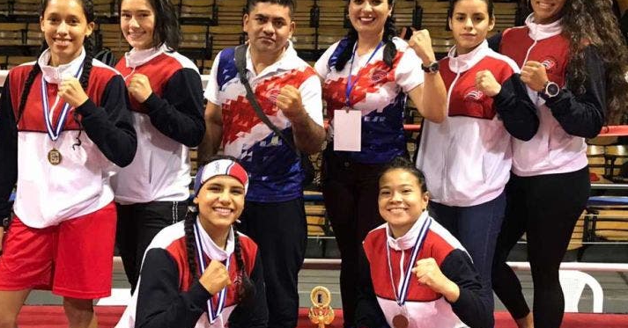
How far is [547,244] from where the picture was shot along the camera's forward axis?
2.19 metres

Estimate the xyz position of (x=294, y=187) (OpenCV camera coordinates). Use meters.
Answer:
(-0.07, 0.08, 2.10)

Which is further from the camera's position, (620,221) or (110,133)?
(620,221)

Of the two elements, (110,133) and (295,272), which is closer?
(110,133)

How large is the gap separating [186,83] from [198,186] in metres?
0.35

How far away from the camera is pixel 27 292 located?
1.96m

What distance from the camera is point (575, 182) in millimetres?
2145

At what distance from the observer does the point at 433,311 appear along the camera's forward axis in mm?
2086

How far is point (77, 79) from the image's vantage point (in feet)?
6.05

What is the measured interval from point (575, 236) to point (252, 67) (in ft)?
14.6

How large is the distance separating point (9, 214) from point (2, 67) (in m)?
6.84

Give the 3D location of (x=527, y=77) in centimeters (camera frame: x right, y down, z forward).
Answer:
(65, -26, 196)

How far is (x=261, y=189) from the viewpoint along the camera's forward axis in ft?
6.79

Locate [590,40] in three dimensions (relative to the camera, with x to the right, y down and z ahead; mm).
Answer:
(873, -390, 2039)

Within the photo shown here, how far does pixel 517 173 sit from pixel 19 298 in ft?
5.51

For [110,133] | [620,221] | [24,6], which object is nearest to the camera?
[110,133]

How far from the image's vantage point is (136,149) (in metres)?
1.98

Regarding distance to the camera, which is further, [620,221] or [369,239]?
[620,221]

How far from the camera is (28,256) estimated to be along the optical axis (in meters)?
1.89

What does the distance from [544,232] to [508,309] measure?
0.51m

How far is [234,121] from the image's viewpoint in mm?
2075

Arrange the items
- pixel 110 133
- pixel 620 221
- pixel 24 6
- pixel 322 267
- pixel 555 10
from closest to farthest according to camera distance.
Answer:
1. pixel 110 133
2. pixel 555 10
3. pixel 322 267
4. pixel 620 221
5. pixel 24 6

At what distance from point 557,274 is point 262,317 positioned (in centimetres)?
104
